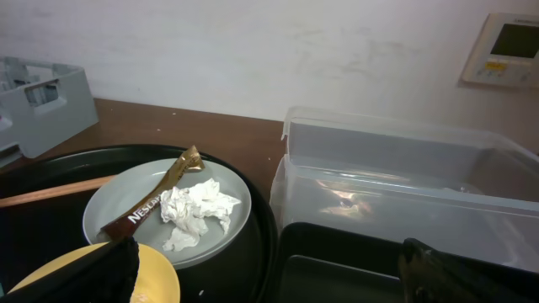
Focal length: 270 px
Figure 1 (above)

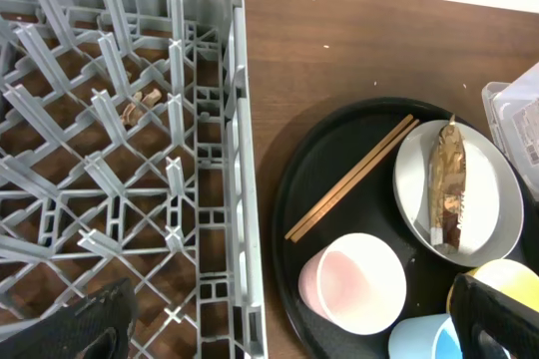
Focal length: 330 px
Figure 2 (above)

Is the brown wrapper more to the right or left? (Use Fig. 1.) Left
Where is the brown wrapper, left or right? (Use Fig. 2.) Right
